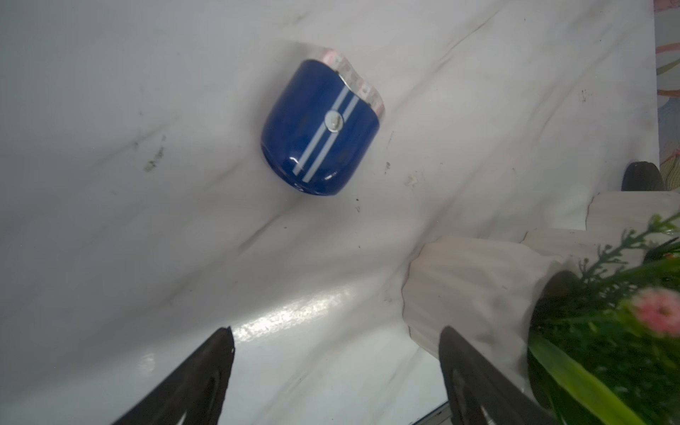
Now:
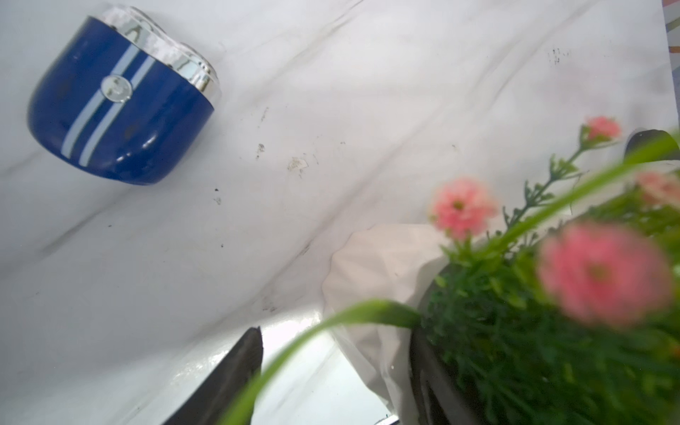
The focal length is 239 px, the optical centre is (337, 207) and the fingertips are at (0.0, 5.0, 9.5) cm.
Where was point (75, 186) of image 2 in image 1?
[265, 193]
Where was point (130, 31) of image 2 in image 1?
[344, 74]
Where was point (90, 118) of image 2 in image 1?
[316, 145]
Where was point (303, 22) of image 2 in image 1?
[419, 59]
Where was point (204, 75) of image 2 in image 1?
[381, 109]
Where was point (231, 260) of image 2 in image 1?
[364, 259]
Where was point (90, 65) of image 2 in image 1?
[318, 101]
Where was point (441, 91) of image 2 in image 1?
[507, 122]
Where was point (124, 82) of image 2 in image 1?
[338, 116]
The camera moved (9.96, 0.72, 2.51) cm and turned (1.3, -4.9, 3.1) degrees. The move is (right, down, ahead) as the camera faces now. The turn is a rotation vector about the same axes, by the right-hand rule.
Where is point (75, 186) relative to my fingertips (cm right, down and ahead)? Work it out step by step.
Same point in image 1: (265, 193)
Lens distortion: small
Corrected for the turn = (265, 193) rotated by (-1.3, 4.9, -3.1) degrees = (286, 202)
Shift in x = 286 - 75 = 211 px
Pixels from centre = 286 - 337 = -51 px
Depth = (focal length * move right - pixels from centre * move ahead) / shift = (239 * 9.96 - (-51) * 2.51) / 211 = (2380.44 - (-128.01)) / 211 = 2508.45 / 211 = 11.9 cm
Right of the camera = (x - centre x) * depth / focal length = (75 - 337) * 11.9 / 239 = -13.0 cm
Down from the camera = (y - centre y) * depth / focal length = (186 - 207) * 11.9 / 239 = -1.0 cm
Offset = (right, down, depth) - fingertips = (-13.0, -1.0, 11.9) - (0.0, 5.0, 9.5) = (-13.0, -6.0, 2.4) cm
Between the fingers? no
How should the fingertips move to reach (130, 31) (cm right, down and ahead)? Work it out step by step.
Same point in image 1: (344, 74)
Lens distortion: small
Corrected for the turn = (344, 74) rotated by (-1.3, 4.9, -3.1) degrees = (357, 80)
Shift in x = 357 - 130 = 227 px
Pixels from centre = 357 - 337 = 20 px
Depth = (focal length * move right - pixels from centre * move ahead) / shift = (239 * 9.96 - 20 * 2.51) / 227 = (2380.44 - 50.2) / 227 = 2330.24 / 227 = 10.3 cm
Right of the camera: about -9.0 cm
Down from the camera: about -7.1 cm
Offset = (right, down, depth) - fingertips = (-9.0, -7.1, 10.3) - (0.0, 5.0, 9.5) = (-9.0, -12.1, 0.8) cm
Between the fingers? no
